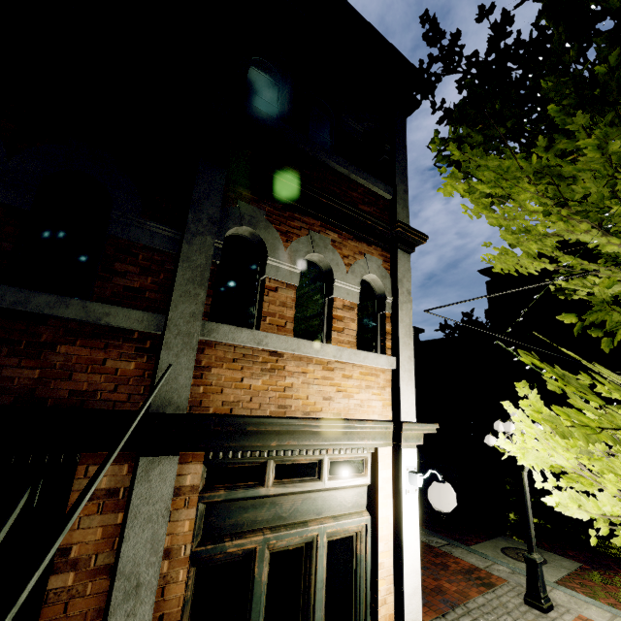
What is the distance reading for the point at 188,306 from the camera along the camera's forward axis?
2.84 meters

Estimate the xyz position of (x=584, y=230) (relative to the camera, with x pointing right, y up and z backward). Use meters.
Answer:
(2.30, 0.67, -2.60)

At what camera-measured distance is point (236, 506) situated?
306 centimetres

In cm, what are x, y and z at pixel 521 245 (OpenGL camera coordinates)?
(227, 69, -334)

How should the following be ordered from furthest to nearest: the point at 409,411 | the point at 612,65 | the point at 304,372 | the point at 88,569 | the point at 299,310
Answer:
1. the point at 409,411
2. the point at 299,310
3. the point at 304,372
4. the point at 88,569
5. the point at 612,65

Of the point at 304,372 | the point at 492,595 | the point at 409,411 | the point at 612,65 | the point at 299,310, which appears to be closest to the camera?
the point at 612,65

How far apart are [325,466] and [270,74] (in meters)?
5.34

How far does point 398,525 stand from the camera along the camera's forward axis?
3.78 metres

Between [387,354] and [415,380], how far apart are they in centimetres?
2196

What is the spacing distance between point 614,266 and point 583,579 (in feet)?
30.2

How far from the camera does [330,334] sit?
3945 millimetres

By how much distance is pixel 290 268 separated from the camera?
3727 millimetres

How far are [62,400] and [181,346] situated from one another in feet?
3.07

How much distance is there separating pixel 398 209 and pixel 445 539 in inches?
374

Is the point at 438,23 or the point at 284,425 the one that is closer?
the point at 284,425

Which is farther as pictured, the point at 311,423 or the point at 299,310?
the point at 299,310

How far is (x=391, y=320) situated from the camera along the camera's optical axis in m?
4.57

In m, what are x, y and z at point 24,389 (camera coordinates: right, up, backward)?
(-2.12, -0.59, -2.30)

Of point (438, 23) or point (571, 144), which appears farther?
point (438, 23)

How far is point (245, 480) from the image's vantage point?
3135mm

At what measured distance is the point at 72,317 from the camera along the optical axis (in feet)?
8.15

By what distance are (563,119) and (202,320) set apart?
329cm

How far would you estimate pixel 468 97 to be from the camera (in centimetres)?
296
